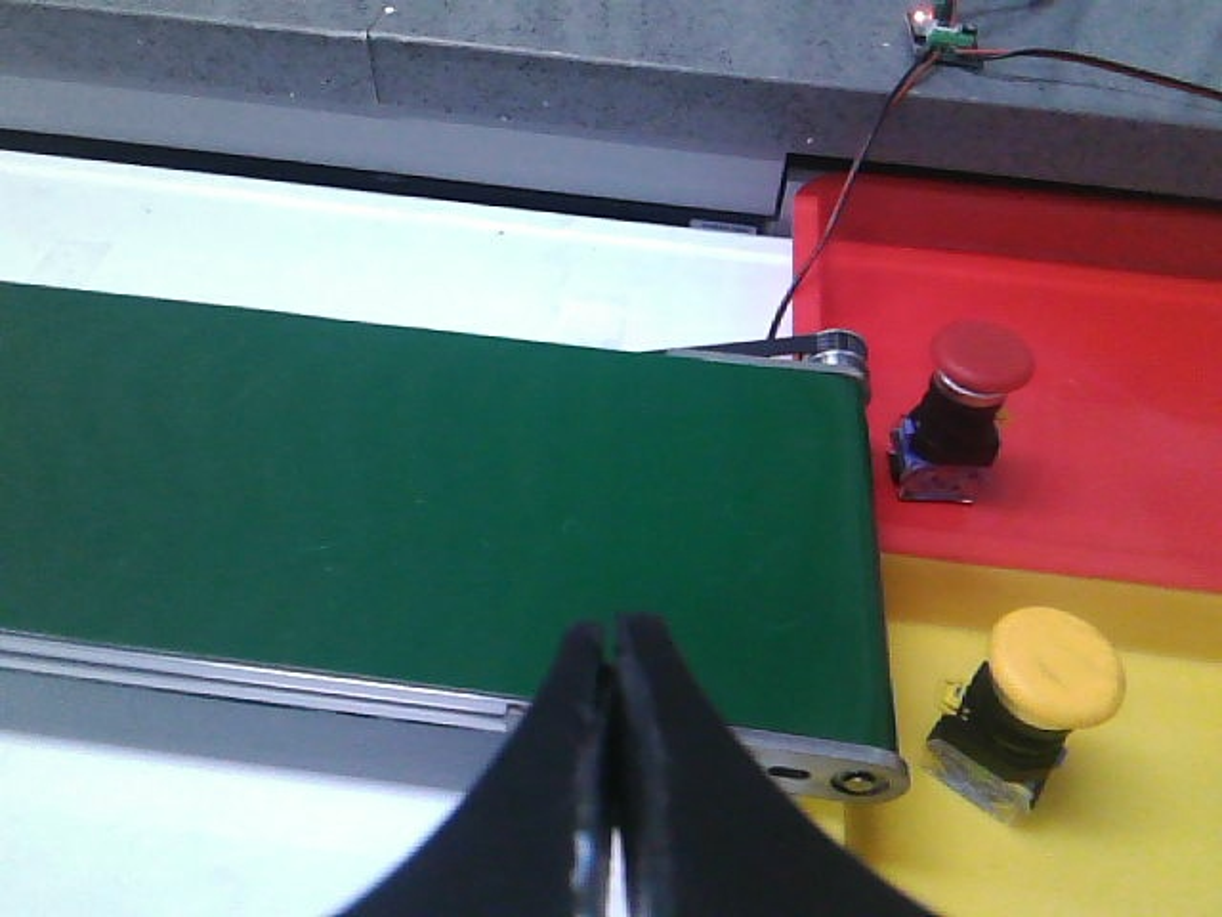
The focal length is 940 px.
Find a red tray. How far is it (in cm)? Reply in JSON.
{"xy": [1104, 488], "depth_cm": 41.7}
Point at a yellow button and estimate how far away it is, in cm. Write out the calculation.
Position in the image: (1058, 673)
Edge pixels: (990, 667), (1121, 667)
Size in pixels = 1121 - 990 = 131 px
True size: about 3.7 cm
Distance from the camera = focal length * true size / size in pixels = 940 * 3.7 / 131 = 26.5 cm
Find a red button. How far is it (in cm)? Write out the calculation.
Position in the image: (982, 358)
Edge pixels: (932, 356), (1032, 356)
Size in pixels = 1032 - 932 = 100 px
True size: about 3.7 cm
Distance from the camera = focal length * true size / size in pixels = 940 * 3.7 / 100 = 34.8 cm
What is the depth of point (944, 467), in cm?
38.8
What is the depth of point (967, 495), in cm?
40.0
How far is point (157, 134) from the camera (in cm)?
55.0
